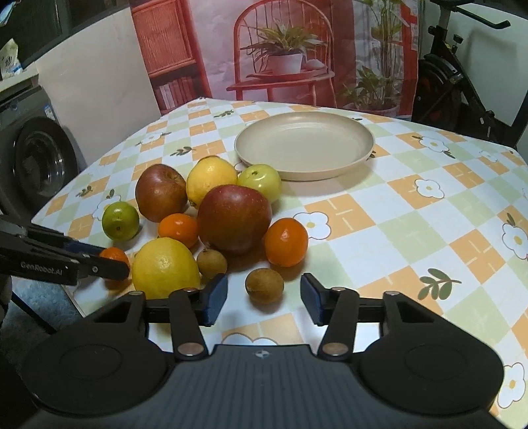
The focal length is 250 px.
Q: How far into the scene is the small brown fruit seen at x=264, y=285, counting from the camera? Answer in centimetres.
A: 17.3 centimetres.
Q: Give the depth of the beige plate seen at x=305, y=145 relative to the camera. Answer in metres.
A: 0.349 metres.
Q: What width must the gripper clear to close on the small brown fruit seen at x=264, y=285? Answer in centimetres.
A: 2.9 centimetres.
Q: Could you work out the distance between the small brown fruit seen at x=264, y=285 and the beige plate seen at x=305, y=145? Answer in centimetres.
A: 24.3 centimetres.
